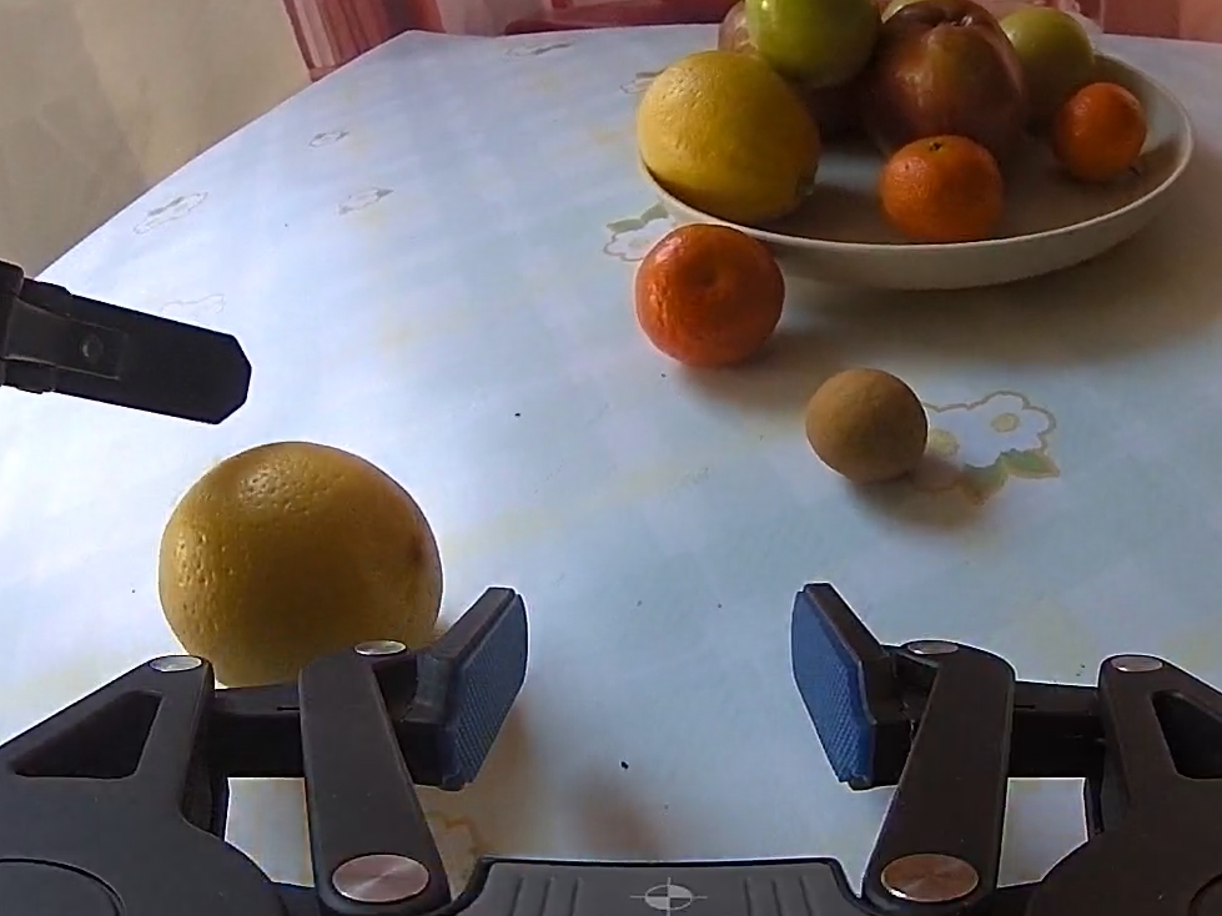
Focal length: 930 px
Listing the lemon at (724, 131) and the yellow fruit at (295, 553) by position from left to right, someone accidentally reversed the order. Which ended up first, the yellow fruit at (295, 553) or the lemon?
a) the lemon
b) the yellow fruit
a
In a camera coordinate system whose z axis points into the scene, would the yellow fruit at (295, 553) sit at a higher z than the lemon?
a) no
b) yes
a
A pointer held at the lemon should indicate the yellow fruit at (295, 553). Which way in the image does it aim horizontally, left or right?
a) left
b) right
a
With view-space z negative in front of the camera, would the lemon or the yellow fruit at (295, 553) have a z of smaller magnitude? Choose the yellow fruit at (295, 553) or the lemon.
a) the yellow fruit
b) the lemon
a
Would the yellow fruit at (295, 553) have a bigger row number than the lemon in an image array where row 0 is the top?
a) no
b) yes
b
